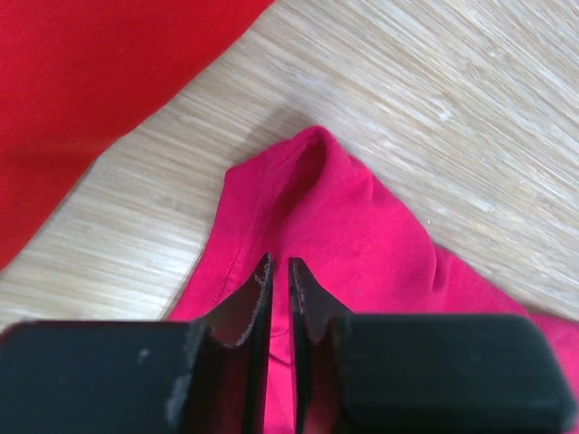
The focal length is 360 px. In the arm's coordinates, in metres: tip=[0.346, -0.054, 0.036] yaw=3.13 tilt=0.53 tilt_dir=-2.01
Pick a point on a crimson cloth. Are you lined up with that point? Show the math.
Crimson cloth: at (304, 201)
Where the gripper would land: (274, 245)
Offset right in the picture ≈ 0.014 m
Offset up in the picture ≈ 0.021 m
Picture right, in the arm's axes = (cos(yaw), sin(yaw)) = (cos(3.13), sin(3.13)) = (-1.000, 0.012)
Picture up, in the arm's axes = (-sin(yaw), cos(yaw)) = (-0.012, -1.000)
Move = offset right × picture right + offset up × picture up = 0.014 × (-1.000, 0.012) + 0.021 × (-0.012, -1.000) = (-0.014, -0.021) m
New position = tip + move = (0.346, -0.054) + (-0.014, -0.021) = (0.332, -0.075) m
Length of the move = √((-0.014)² + (-0.021)²) = 0.025 m
Lined up (within 0.02 m)? 0.025 ≥ 0.02, so no
